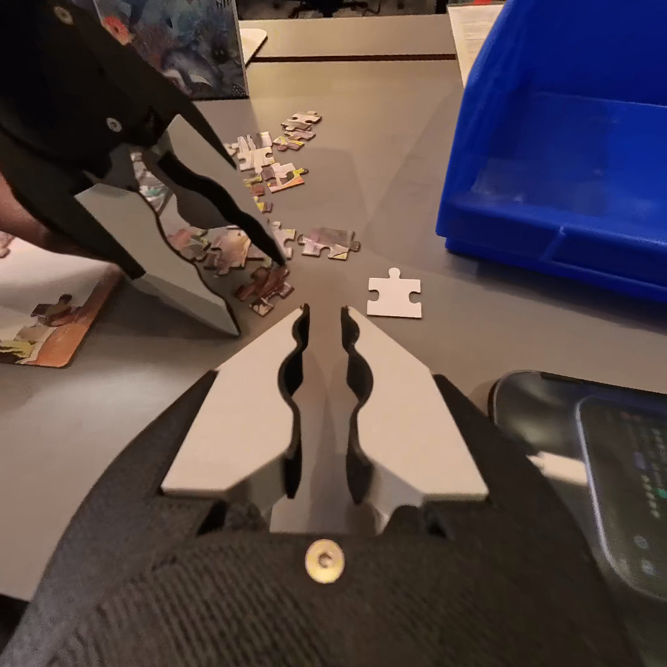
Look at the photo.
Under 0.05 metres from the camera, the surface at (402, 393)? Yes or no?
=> No.
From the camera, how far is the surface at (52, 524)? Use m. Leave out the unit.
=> 0.151
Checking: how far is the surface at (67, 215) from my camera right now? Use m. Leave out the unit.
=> 0.135
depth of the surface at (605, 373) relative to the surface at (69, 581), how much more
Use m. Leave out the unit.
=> 0.129
